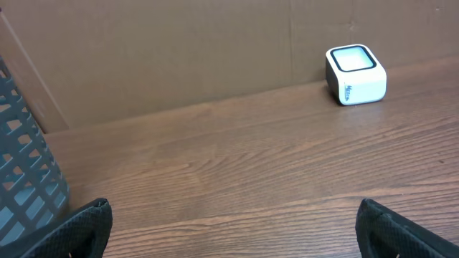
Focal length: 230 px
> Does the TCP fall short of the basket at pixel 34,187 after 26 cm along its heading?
no
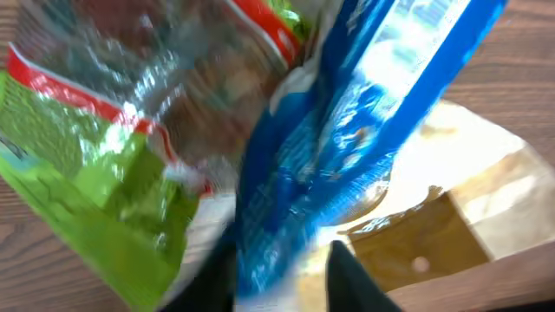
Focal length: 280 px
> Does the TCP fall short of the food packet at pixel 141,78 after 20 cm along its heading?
no
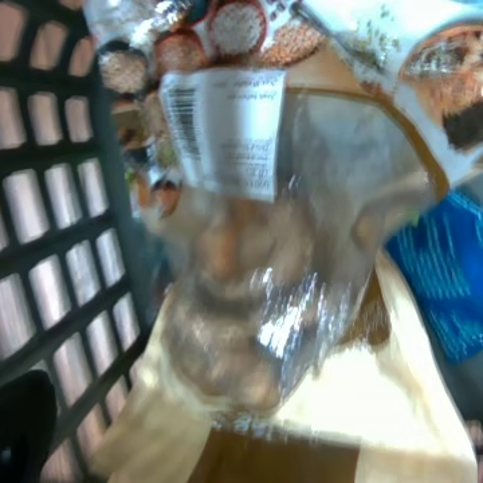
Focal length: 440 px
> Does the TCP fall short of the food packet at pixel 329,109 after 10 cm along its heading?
no
